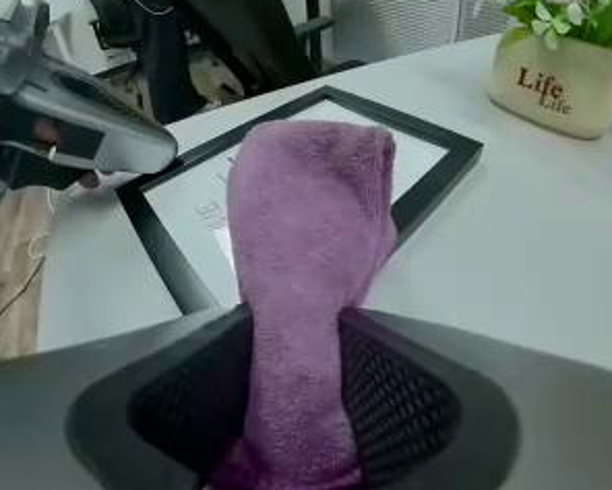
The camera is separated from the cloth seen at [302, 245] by 11.6 centimetres.
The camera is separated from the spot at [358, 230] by 12.4 centimetres.
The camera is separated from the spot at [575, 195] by 17.2 centimetres.
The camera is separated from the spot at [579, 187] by 17.6 centimetres.
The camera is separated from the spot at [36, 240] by 123.9 centimetres.
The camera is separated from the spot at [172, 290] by 14.8 centimetres.
